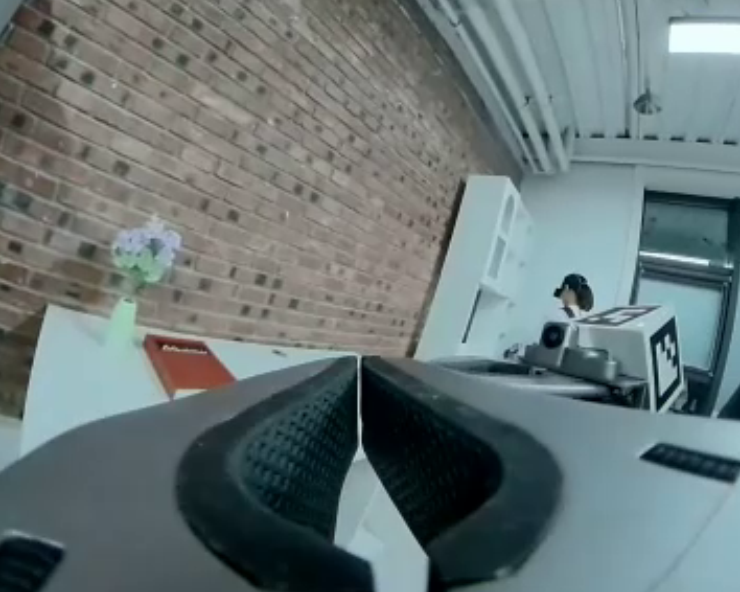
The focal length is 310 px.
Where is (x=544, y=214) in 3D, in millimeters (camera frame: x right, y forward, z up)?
(1823, 2972, 763)

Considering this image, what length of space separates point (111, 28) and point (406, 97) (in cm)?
139.0

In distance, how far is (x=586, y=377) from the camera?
0.202 m

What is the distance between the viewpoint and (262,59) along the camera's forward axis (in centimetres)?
85.6

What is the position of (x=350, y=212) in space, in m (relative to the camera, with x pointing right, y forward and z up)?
(-0.091, 1.407, 0.380)

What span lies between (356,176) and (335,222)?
241mm

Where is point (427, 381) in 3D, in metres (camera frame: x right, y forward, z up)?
(0.018, 0.100, -0.027)

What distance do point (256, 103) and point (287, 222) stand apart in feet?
1.536

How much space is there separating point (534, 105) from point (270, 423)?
276.5 centimetres

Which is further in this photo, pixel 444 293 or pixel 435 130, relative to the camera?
pixel 444 293

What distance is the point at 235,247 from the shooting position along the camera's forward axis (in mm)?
1053

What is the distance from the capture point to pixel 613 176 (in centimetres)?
261.2

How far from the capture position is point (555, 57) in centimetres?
177.9

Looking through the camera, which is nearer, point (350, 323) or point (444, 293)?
point (350, 323)

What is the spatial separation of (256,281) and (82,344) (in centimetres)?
63.2

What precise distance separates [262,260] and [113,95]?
0.746 m

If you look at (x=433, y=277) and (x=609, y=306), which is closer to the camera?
(x=433, y=277)

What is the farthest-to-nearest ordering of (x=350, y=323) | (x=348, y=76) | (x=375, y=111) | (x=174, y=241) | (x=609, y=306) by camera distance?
(x=609, y=306) > (x=350, y=323) > (x=375, y=111) > (x=348, y=76) > (x=174, y=241)

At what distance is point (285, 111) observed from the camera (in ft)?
3.286

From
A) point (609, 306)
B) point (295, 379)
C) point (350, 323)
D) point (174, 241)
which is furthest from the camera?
point (609, 306)

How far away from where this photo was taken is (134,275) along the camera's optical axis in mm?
681

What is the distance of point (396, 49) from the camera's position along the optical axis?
4.220 ft

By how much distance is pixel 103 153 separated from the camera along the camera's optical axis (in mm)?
645
